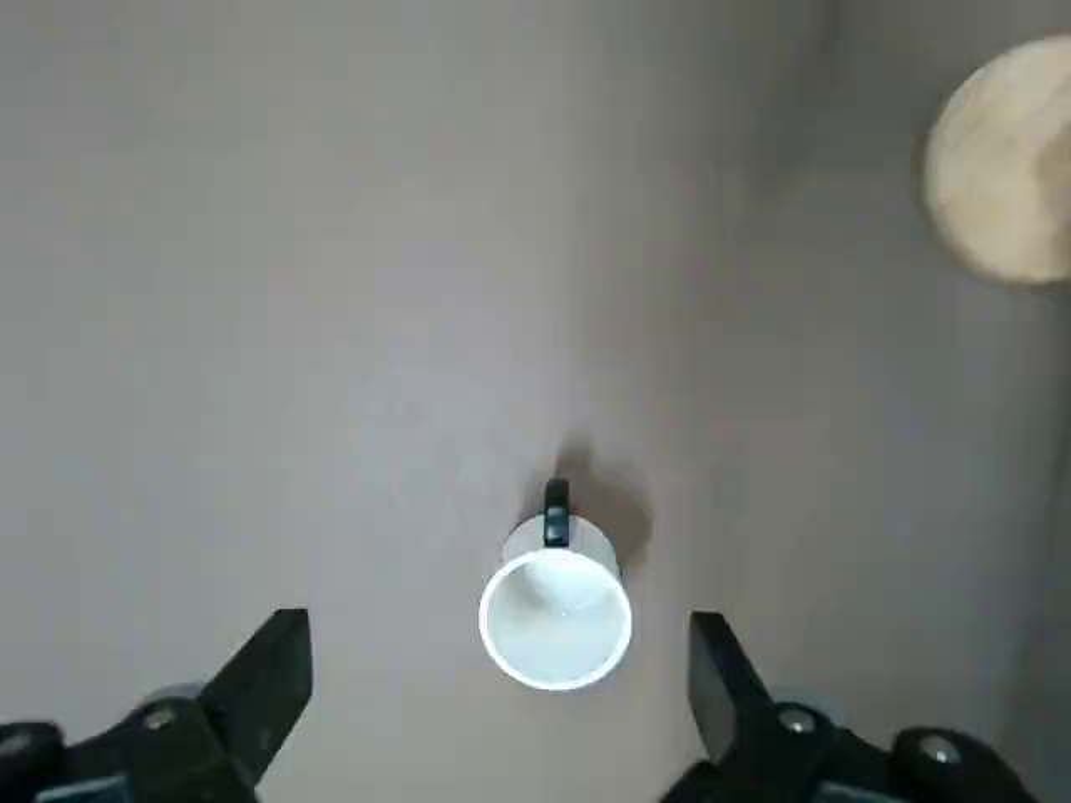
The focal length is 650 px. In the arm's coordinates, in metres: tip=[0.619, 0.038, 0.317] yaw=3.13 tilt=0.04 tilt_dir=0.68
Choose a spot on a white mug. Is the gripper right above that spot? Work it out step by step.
White mug: pixel (556, 611)
Where the gripper would land: (549, 414)
Gap right in the image ≈ 0.005 m
Gap up in the image ≈ -0.151 m
Image right, in the arm's axes = (cos(yaw), sin(yaw)) = (cos(3.13), sin(3.13)) = (-1.000, 0.012)
Image up, in the arm's axes = (-sin(yaw), cos(yaw)) = (-0.012, -1.000)
Move = gap right × image right + gap up × image up = 0.005 × (-1.000, 0.012) + (-0.151) × (-0.012, -1.000) = (-0.003, 0.151) m
Goal = tip + move = (0.619, 0.038) + (-0.003, 0.151) = (0.616, 0.189) m
Length of the move = √((-0.003)² + 0.151²) = 0.151 m
Lined up (within 0.02 m)? 0.151 ≥ 0.02, so no
